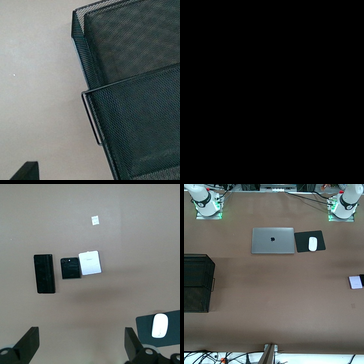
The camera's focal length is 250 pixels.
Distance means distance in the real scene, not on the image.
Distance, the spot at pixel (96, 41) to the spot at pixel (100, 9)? Roughly 6.4 cm
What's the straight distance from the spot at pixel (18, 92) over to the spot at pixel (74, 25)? Roughly 22.9 cm
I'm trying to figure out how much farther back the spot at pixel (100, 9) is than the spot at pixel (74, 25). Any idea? Roughly 8.5 cm
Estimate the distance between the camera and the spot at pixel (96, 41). Roughly 51.1 cm
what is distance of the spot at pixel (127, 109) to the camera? Roughly 52.3 cm
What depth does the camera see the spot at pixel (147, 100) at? Roughly 51.1 cm
